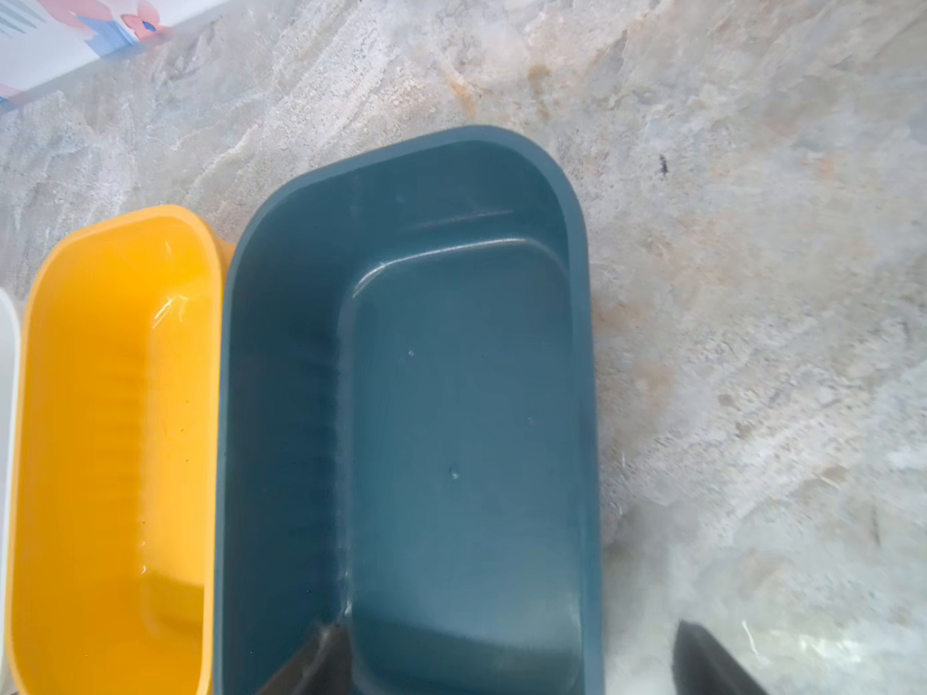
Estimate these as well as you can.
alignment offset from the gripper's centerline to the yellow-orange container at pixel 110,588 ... left by 25.3 cm, down by 14.6 cm
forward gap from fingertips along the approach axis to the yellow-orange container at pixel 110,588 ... 14.3 cm
